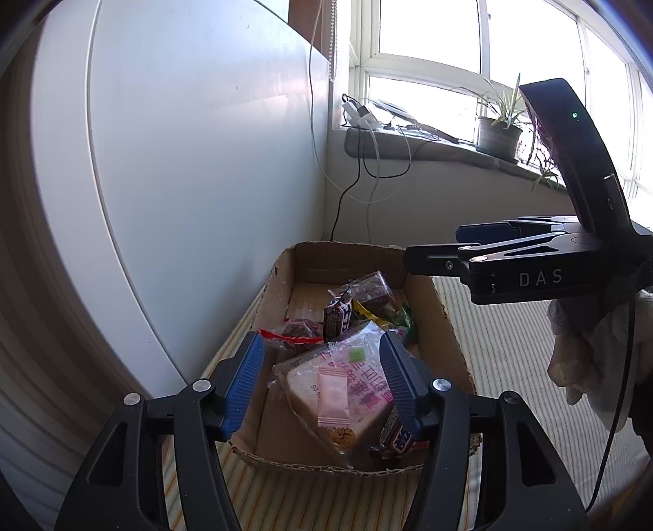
Tell me the distance from the viewpoint to the spot at pixel x=286, y=237.
around 443 millimeters
Tell me the distance from the viewpoint to the spot at pixel x=447, y=136.
around 827 millimeters
Tell me the distance from the viewpoint to the spot at pixel x=371, y=341.
around 216 millimeters
